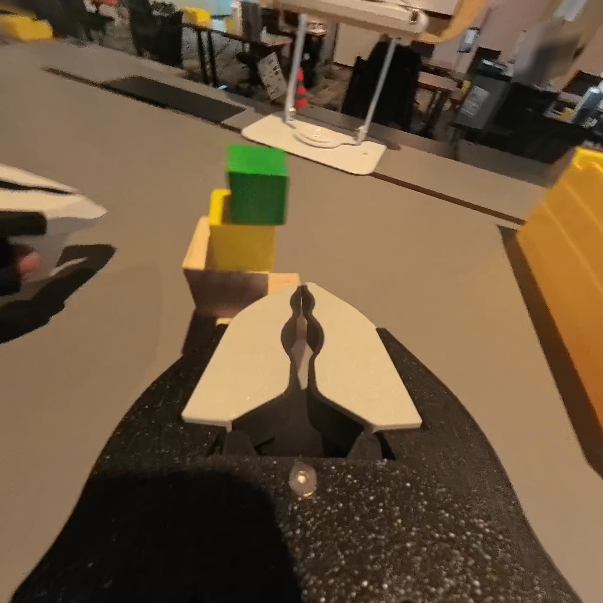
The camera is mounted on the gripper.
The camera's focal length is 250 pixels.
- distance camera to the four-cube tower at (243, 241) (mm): 122
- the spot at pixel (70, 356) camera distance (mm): 166
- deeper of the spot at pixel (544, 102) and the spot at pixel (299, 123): spot at pixel (544, 102)
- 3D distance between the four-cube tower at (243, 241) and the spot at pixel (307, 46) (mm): 6361
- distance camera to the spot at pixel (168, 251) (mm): 236
